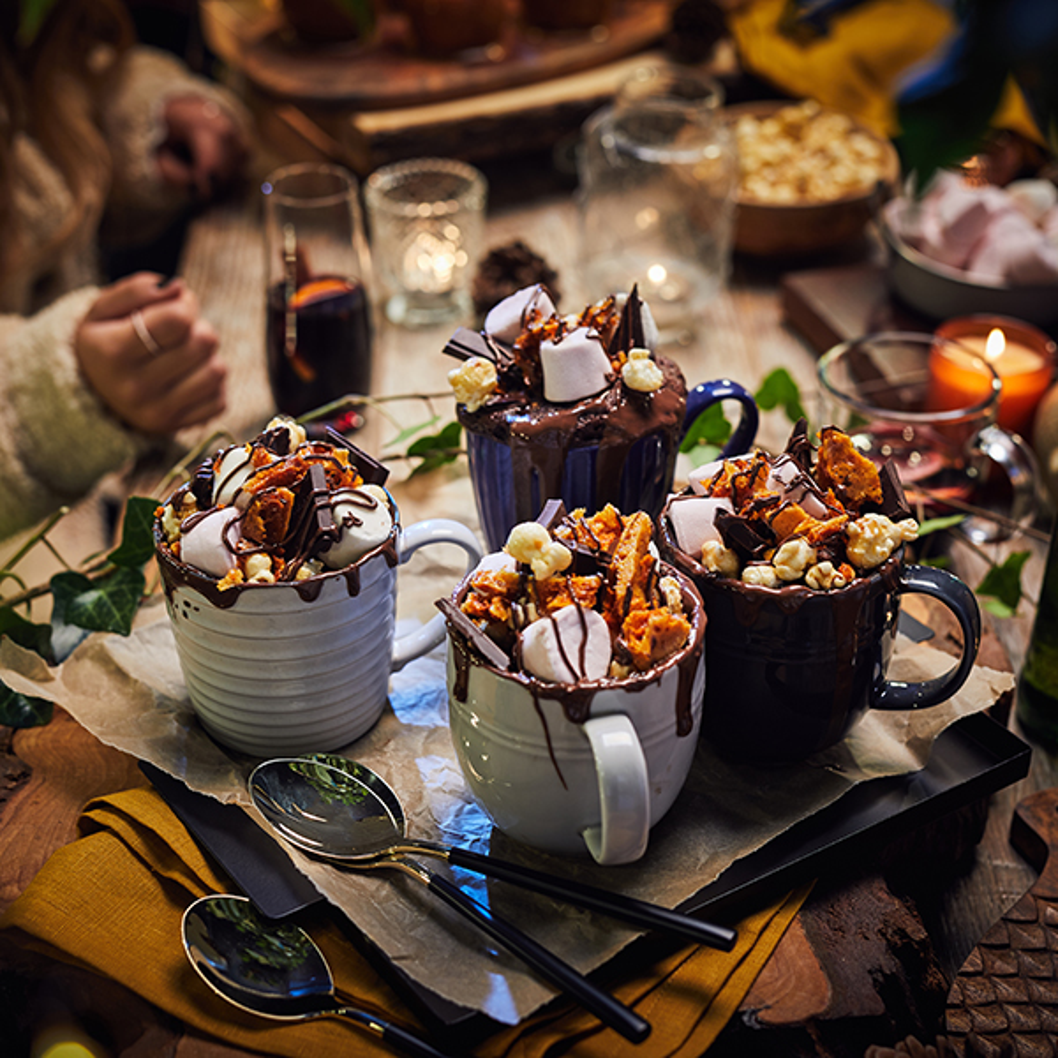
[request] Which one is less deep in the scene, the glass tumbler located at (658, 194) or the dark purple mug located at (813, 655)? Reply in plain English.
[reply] In the depth comparison of the glass tumbler located at (658, 194) and the dark purple mug located at (813, 655), the closer one is the dark purple mug.
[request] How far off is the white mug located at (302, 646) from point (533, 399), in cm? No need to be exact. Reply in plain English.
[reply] A straight line from point (533, 399) to the white mug located at (302, 646) would be 12 cm long.
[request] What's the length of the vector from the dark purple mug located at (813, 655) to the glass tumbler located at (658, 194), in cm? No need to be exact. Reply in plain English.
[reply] The direct distance between the dark purple mug located at (813, 655) and the glass tumbler located at (658, 194) works out to 46 cm.
